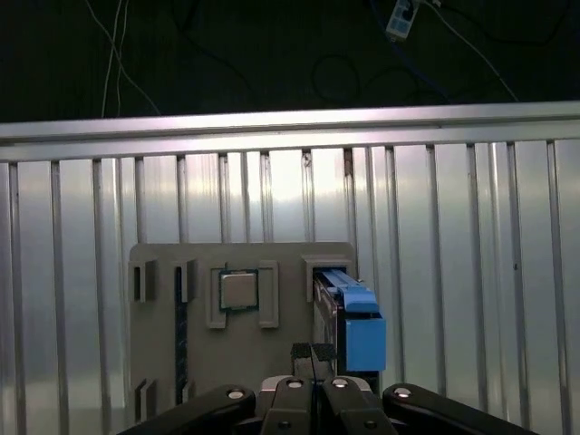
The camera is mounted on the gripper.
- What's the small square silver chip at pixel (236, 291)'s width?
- 3.1 centimeters
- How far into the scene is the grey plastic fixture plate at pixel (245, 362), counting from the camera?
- 33.1 centimeters
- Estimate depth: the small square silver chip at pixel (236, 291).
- 32.2 centimeters
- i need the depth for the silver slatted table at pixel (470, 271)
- 34.8 centimeters
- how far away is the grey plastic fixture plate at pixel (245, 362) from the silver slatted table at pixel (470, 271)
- 23.3 centimeters
